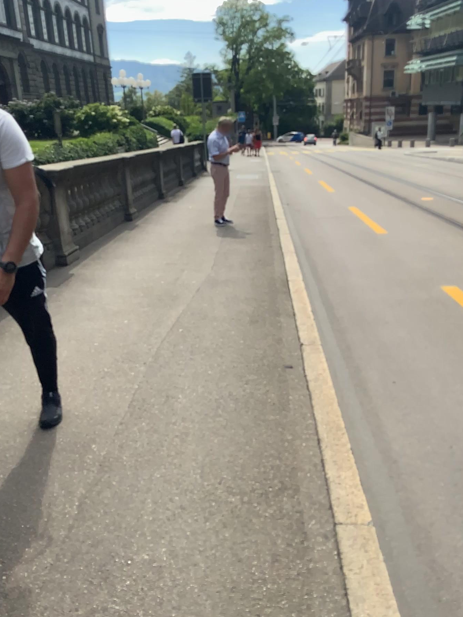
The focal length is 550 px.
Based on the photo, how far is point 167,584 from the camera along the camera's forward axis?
181 centimetres

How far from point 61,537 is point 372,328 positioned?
2.88 metres

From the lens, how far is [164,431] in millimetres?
2702

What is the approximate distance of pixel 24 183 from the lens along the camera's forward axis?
2.29 meters

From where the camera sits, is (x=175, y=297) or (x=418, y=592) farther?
(x=175, y=297)

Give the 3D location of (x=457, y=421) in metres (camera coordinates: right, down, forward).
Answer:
(1.20, 0.60, 2.91)

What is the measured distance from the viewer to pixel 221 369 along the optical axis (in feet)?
11.1

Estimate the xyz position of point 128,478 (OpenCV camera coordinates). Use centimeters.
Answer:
(-44, 72, 235)

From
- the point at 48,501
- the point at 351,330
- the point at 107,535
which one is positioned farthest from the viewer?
the point at 351,330

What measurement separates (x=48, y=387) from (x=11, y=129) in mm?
1268

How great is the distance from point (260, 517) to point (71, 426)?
113 cm

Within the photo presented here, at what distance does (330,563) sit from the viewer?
6.22ft

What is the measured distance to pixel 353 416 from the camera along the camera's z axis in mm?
3006

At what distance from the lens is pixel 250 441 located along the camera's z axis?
8.55 ft

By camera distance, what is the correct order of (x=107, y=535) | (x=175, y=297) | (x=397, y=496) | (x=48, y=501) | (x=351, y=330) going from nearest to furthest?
(x=107, y=535) → (x=48, y=501) → (x=397, y=496) → (x=351, y=330) → (x=175, y=297)

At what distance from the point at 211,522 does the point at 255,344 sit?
179cm

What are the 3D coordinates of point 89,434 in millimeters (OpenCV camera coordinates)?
(-690, 612, 2676)

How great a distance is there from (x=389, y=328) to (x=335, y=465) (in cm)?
199

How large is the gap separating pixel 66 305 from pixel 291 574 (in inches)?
130

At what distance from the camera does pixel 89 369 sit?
337cm

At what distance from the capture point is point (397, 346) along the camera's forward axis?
3.88 meters

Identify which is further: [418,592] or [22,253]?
[22,253]

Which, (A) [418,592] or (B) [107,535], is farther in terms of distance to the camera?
(B) [107,535]
